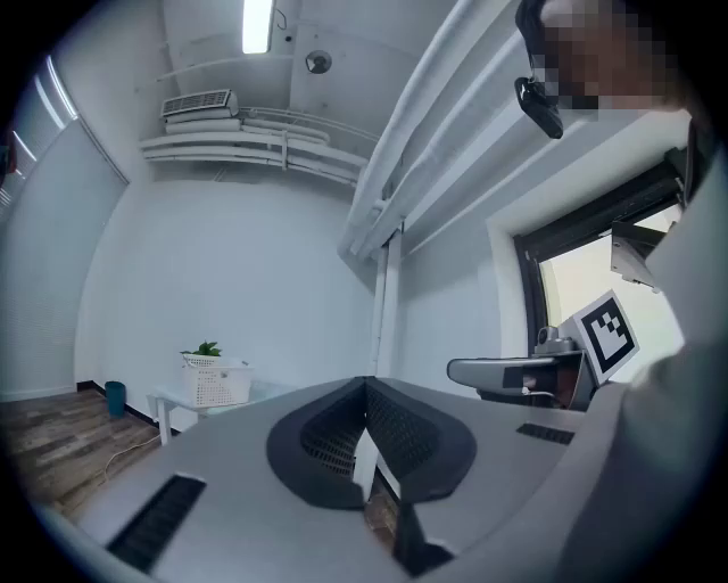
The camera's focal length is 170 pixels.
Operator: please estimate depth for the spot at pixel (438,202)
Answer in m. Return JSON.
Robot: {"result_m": 0.894}
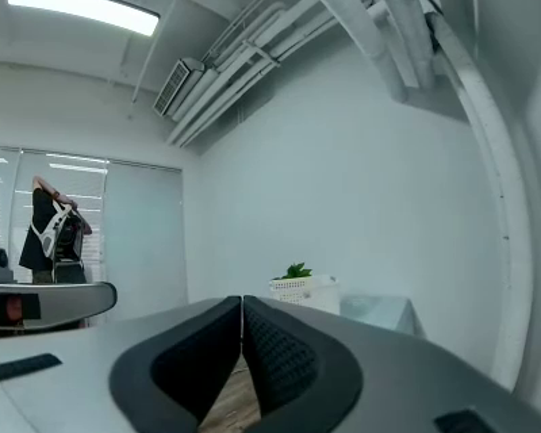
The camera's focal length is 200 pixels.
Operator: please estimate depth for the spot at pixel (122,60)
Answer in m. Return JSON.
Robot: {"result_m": 1.693}
